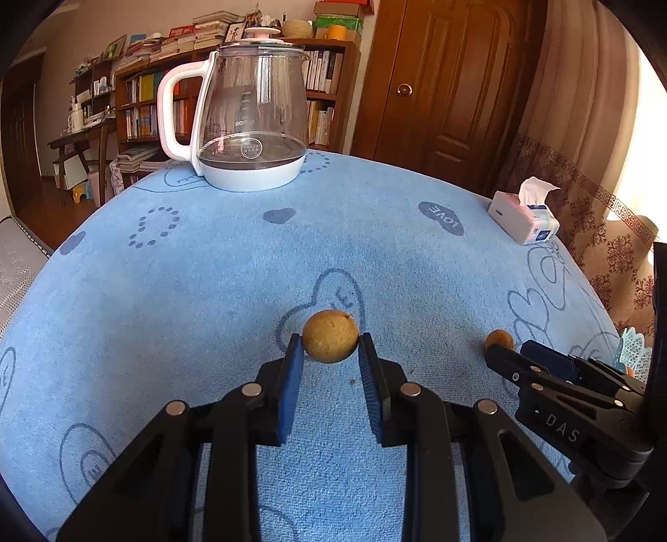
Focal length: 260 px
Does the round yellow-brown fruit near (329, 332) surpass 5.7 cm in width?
no
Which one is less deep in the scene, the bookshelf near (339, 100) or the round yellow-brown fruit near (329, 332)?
That would be the round yellow-brown fruit.
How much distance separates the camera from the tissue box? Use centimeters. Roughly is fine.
The depth is 29 cm.
